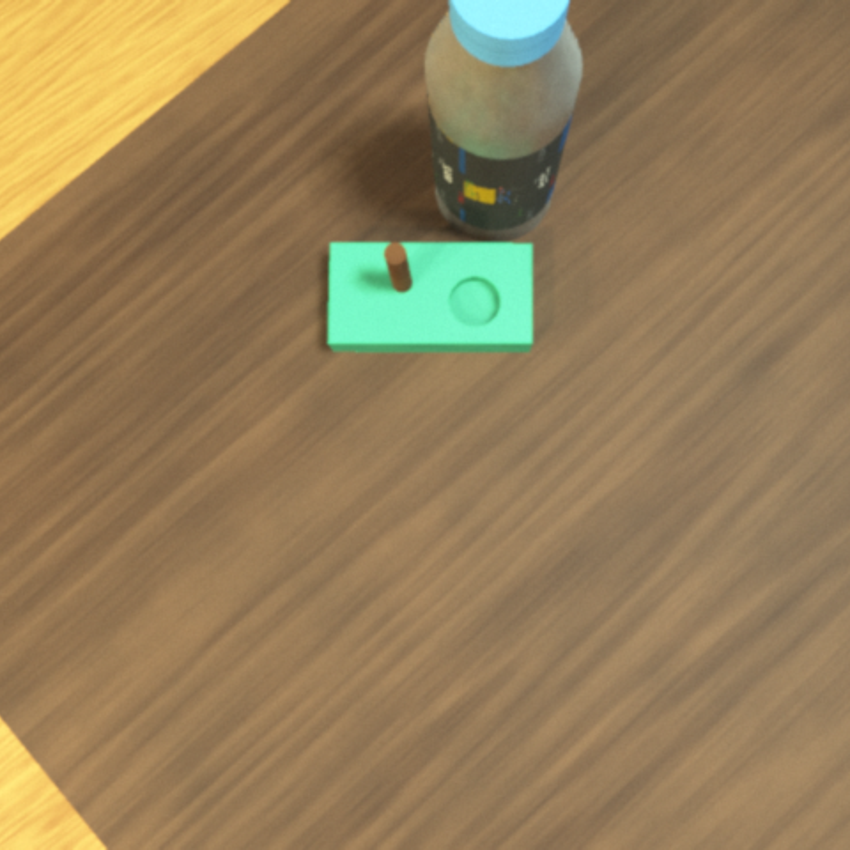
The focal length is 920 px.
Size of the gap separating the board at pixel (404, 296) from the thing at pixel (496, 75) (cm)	0.5 cm
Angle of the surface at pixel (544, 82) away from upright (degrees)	20°
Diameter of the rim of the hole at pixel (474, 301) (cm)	1.9 cm
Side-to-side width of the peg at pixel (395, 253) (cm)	0.7 cm
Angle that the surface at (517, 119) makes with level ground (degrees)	70°
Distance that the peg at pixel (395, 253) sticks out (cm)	3.4 cm
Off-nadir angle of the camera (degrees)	8°
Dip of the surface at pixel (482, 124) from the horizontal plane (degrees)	70°
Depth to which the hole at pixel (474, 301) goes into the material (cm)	0.6 cm
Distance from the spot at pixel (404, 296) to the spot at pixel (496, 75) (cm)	10.6 cm
